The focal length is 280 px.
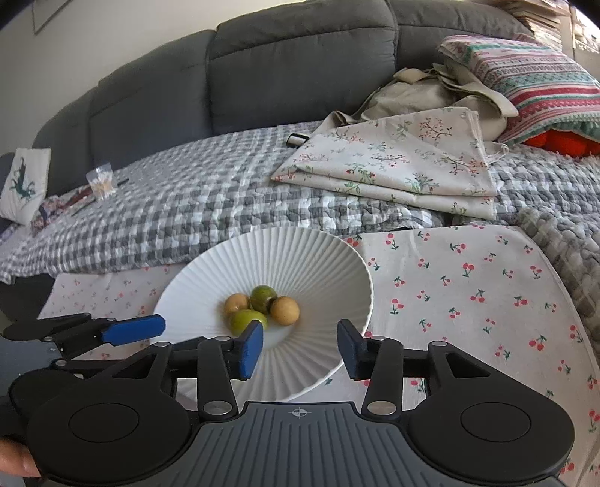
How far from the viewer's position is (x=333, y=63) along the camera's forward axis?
622 millimetres

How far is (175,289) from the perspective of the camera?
0.942 ft

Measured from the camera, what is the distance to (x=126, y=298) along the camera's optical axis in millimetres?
348

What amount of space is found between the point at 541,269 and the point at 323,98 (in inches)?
26.13

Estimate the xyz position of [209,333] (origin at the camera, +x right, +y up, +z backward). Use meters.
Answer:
(-0.091, -0.075, -0.262)

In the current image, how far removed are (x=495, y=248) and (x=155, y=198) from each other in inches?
20.05

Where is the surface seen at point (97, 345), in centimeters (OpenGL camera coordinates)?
(-15.1, -6.4, -16.0)

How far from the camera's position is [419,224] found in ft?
0.999

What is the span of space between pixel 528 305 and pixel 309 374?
0.682 ft

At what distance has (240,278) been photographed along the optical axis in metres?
0.311

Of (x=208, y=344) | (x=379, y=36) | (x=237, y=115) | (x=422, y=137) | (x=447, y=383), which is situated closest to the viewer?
(x=447, y=383)

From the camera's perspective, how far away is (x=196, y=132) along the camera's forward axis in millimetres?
794

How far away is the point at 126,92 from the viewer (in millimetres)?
760

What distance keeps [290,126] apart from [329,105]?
0.123m

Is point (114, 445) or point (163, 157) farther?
point (163, 157)

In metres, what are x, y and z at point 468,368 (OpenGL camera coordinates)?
(0.051, -0.033, -0.070)

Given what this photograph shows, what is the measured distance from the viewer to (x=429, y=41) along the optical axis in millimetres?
561

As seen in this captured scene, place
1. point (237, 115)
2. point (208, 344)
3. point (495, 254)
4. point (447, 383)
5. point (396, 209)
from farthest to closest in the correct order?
point (237, 115)
point (396, 209)
point (495, 254)
point (208, 344)
point (447, 383)

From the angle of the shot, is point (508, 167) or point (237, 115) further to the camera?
point (237, 115)

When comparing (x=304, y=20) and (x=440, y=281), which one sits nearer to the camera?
(x=440, y=281)

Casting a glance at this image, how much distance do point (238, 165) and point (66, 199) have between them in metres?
0.852

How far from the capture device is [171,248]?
1.228ft

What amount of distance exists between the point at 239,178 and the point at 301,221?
0.154 metres
